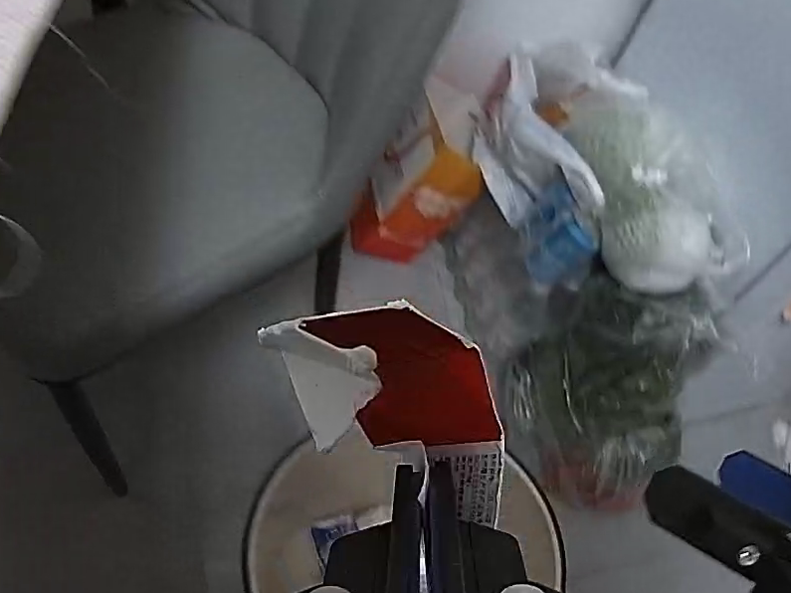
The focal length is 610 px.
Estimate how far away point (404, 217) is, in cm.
98.4
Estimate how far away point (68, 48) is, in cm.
56.3
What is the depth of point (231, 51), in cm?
62.5
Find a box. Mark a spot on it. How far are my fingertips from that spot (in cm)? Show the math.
Where the fingertips would meet: pixel (414, 488), depth: about 13.1 cm
Box: pixel (425, 182), depth: about 91.9 cm
Ahead = object depth - fingertip depth = 91.9 - 13.1 = 78.8 cm
Right of the fingertips: about 1.5 cm
Down from the fingertips: about -25.8 cm
Distance = sqrt(ahead^2 + right^2 + down^2) = sqrt(78.8^2 + 1.5^2 + (-25.8)^2) = 82.9 cm
